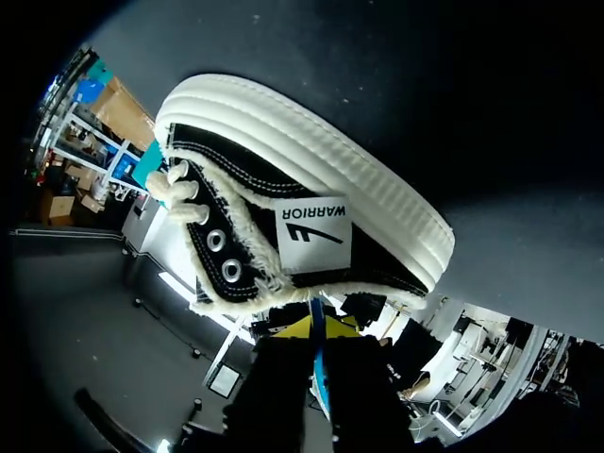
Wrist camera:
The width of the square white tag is 35 mm.
